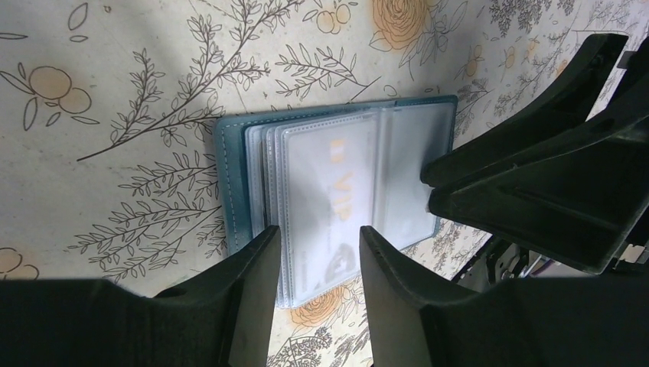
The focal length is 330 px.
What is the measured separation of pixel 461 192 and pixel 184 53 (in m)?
0.14

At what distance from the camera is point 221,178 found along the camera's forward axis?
14.0cm

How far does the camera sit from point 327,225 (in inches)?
6.61

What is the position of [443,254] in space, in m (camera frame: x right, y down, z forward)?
(0.099, 0.057, 0.277)

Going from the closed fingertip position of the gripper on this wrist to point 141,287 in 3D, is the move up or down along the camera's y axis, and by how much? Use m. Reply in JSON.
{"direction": "down", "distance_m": 0.024}

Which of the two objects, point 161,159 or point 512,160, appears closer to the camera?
point 161,159

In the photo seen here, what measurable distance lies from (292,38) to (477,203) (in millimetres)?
118

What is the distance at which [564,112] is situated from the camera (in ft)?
0.60

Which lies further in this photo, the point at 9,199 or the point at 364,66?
the point at 364,66

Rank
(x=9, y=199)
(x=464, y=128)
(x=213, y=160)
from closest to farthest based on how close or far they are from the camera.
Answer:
(x=9, y=199) < (x=213, y=160) < (x=464, y=128)

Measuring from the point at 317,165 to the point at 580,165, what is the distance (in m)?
0.12

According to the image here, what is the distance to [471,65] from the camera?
0.22m

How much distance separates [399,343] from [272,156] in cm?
9.2

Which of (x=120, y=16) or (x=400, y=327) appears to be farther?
(x=120, y=16)

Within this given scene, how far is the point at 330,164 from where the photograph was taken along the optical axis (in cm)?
15.7

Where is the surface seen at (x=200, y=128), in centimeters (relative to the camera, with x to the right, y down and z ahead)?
(-5.0, -2.4, 13.1)

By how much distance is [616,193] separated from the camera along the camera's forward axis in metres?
0.14

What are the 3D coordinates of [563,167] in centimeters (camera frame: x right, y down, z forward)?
(11.0, -0.9, 15.1)

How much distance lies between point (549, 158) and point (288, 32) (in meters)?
0.13

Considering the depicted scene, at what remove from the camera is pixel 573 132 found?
0.14 meters

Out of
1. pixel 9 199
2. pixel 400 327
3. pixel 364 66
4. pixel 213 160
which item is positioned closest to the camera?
pixel 400 327

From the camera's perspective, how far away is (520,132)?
0.19 metres

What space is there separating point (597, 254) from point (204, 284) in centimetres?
16.6

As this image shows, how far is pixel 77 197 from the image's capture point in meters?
0.11

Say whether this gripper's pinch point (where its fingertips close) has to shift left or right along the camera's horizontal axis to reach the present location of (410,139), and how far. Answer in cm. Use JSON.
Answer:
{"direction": "right", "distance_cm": 5.2}

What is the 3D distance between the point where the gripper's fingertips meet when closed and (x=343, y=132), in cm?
4.6

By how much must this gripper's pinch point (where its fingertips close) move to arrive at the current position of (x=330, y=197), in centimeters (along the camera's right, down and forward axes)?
(0.4, -1.3, 1.6)
